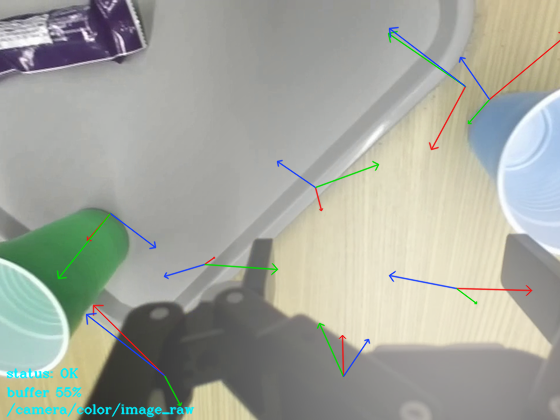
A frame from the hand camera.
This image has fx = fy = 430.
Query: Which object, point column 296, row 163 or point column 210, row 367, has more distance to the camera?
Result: Point column 296, row 163
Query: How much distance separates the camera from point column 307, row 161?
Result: 0.342 m
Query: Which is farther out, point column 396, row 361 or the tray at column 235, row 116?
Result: The tray at column 235, row 116
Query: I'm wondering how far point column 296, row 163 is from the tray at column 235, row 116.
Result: 0.060 m
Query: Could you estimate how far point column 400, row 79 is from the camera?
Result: 0.310 m
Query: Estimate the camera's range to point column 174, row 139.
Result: 0.351 m
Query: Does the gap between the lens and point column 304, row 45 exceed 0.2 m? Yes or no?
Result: Yes
